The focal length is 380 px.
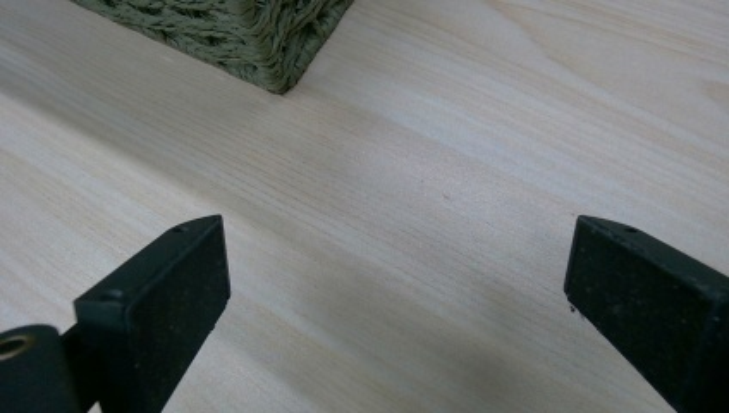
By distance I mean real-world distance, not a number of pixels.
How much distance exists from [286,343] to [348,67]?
0.348ft

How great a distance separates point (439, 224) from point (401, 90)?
0.182ft

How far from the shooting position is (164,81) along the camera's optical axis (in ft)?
0.511

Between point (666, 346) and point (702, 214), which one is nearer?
point (666, 346)

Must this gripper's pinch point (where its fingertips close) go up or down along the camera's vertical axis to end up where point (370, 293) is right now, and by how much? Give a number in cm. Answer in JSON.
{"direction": "down", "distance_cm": 2.2}

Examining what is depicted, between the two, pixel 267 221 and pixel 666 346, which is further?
pixel 267 221

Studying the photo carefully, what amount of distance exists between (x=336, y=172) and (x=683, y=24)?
0.147 meters

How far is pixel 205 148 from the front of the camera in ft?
0.473

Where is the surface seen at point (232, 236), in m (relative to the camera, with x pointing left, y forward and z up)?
(0.046, 0.132, -0.011)

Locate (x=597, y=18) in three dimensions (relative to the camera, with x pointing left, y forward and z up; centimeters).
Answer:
(-9.4, 14.9, 7.6)

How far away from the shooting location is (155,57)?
0.160 meters

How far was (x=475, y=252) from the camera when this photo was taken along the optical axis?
0.124 meters

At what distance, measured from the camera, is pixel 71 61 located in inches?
6.43

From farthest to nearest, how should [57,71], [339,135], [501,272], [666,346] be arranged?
1. [57,71]
2. [339,135]
3. [501,272]
4. [666,346]

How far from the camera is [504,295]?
0.390 feet

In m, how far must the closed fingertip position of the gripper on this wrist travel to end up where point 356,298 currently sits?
0.028

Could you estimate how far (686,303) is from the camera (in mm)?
63

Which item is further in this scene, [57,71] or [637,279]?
[57,71]

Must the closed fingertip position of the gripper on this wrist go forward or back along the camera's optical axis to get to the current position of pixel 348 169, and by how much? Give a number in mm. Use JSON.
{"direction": "forward", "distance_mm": 24}

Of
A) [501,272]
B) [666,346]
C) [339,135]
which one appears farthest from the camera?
[339,135]

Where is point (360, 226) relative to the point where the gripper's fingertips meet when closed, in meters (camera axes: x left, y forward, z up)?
(0.010, 0.017, 0.000)

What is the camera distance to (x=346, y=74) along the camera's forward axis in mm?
150

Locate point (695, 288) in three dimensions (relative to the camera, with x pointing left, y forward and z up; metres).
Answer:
(-0.055, 0.062, -0.014)

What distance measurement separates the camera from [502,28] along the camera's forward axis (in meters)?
0.151

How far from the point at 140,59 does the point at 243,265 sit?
0.346 ft

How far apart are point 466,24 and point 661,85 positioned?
2.98 inches
